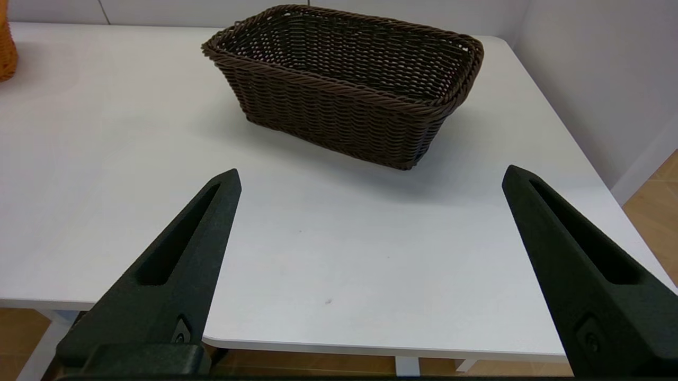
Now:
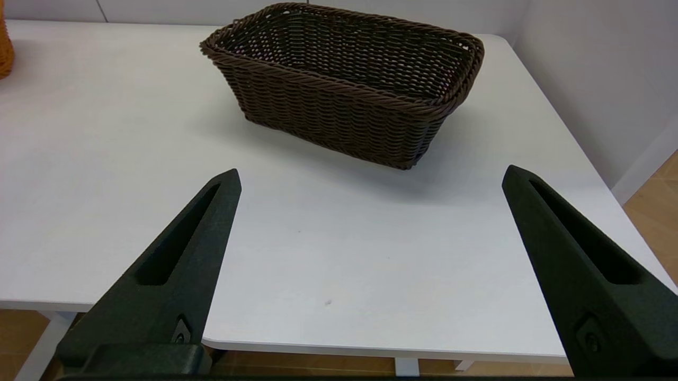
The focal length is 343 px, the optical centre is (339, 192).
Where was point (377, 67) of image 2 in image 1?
[378, 69]
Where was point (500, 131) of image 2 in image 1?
[500, 132]
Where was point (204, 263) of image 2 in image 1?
on the gripper
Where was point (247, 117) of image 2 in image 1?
[248, 118]
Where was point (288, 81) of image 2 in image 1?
[289, 82]
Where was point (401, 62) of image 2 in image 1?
[401, 64]
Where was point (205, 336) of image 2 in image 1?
[207, 335]
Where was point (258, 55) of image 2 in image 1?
[260, 56]
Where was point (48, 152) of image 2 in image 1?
[51, 153]
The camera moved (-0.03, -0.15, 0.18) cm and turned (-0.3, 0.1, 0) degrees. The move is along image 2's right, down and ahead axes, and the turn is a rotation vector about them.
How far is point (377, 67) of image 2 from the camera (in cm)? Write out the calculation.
Match in image 1: (378, 69)
Lens distortion: small
Corrected for the turn = (378, 69) rotated by (0.3, -0.1, 0) degrees = (377, 67)
Disparity in x = 377 - 377 = 0 px, too small to triangulate
Depth ≈ 49.1 cm
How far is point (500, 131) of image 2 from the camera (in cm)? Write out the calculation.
Match in image 1: (500, 132)
Lens distortion: small
Corrected for the turn = (500, 132) rotated by (0.3, -0.1, 0) degrees = (499, 130)
Disparity in x = 499 - 500 = -1 px, too small to triangulate
Depth ≈ 44.4 cm
